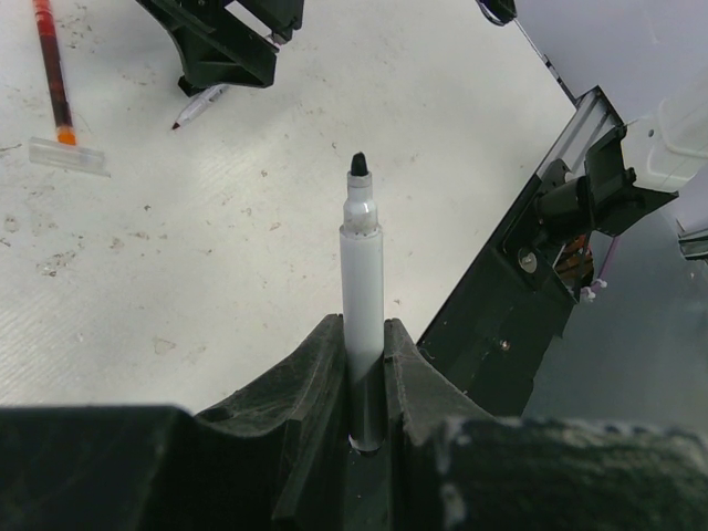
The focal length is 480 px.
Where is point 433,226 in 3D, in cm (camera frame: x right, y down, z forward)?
(7.9, -3.9, 47.0)

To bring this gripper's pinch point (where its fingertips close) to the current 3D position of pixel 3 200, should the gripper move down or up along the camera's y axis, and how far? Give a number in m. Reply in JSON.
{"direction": "up", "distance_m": 0.057}

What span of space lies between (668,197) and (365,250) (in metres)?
0.446

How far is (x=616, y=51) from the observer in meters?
0.677

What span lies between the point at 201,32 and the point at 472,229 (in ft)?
1.061

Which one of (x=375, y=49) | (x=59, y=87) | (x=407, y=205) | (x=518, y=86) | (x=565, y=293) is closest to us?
(x=59, y=87)

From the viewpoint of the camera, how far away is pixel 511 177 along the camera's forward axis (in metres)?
0.560

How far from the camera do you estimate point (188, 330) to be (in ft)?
1.074

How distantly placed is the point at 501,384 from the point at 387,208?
20.3 centimetres

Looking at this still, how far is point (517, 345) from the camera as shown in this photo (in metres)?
0.483

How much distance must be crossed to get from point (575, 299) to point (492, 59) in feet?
1.055

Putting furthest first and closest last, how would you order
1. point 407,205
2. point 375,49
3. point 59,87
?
point 375,49 > point 407,205 > point 59,87

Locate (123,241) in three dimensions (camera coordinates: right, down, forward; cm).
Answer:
(-15.0, -1.5, 32.2)

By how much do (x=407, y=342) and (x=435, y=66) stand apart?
0.495 metres

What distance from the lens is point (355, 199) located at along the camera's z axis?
0.310 ft

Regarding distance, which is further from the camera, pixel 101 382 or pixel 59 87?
pixel 59 87

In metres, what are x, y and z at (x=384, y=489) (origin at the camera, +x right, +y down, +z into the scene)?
(0.024, 0.172, 0.363)

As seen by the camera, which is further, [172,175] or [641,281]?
[641,281]

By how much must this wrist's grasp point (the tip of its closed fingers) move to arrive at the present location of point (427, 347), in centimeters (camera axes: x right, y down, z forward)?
(6.2, 5.5, 27.5)

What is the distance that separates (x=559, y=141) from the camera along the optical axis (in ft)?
2.080

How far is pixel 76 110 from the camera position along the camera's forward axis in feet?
1.080

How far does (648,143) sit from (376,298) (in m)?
0.415

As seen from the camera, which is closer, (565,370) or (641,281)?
(565,370)

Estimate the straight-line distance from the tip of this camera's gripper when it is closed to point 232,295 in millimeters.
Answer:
220

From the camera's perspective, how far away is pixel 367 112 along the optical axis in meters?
0.466

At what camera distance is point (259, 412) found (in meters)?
0.076

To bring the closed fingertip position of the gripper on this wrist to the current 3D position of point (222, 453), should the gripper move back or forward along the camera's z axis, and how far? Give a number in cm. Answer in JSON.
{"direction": "back", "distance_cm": 10.4}
